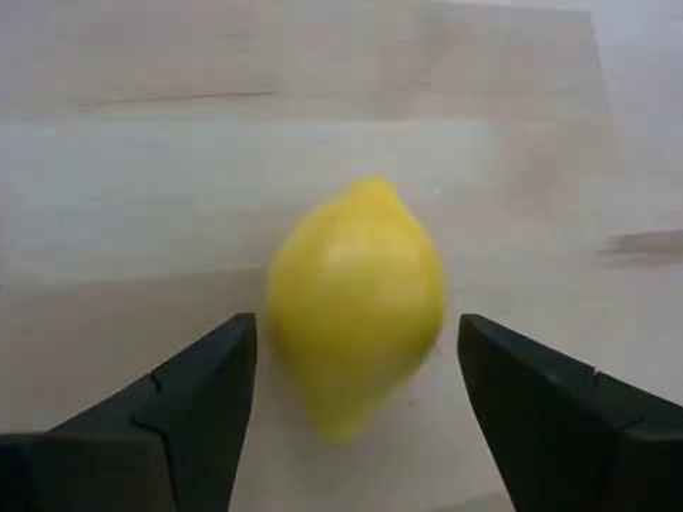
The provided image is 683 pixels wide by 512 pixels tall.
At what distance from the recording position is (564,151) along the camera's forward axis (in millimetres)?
173

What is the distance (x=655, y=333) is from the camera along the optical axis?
173 mm

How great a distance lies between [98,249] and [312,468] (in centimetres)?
8.4

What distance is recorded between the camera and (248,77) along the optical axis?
0.141 m

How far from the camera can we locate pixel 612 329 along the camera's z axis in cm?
16.7

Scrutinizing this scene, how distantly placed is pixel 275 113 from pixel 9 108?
0.072 m

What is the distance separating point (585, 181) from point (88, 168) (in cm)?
16.7

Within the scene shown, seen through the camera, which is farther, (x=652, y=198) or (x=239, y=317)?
(x=652, y=198)

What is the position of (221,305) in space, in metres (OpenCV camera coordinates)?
(-0.034, 0.014, 0.129)

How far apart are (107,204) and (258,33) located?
70 mm

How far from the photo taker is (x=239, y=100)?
0.140 metres

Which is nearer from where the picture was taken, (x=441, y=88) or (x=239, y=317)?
(x=239, y=317)

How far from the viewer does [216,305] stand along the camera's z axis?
129mm

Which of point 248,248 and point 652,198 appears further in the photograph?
point 652,198

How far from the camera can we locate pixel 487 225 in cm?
15.8

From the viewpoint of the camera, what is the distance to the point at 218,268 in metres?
0.130

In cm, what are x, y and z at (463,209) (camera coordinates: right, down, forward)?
(4.1, -1.5, 15.7)

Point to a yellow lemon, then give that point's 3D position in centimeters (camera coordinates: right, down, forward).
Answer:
(355, 326), at (0.3, 1.6, 10.4)
